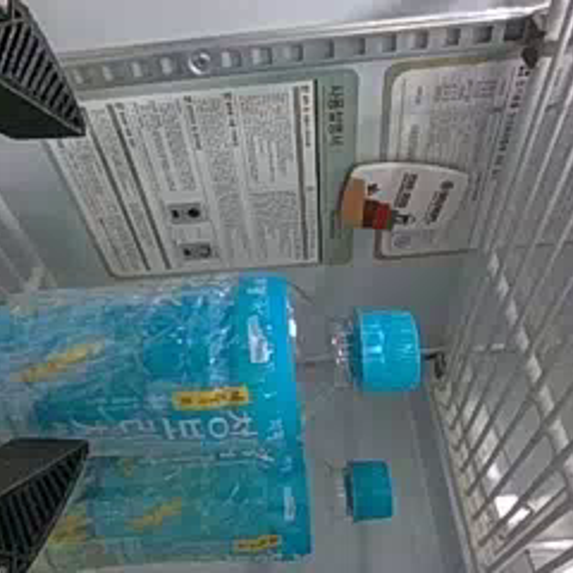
The blue cap at (366, 473) is approximately 2.3 centimeters in width.
The distance from the camera to the blue cap at (366, 473) is 27.8 centimeters.
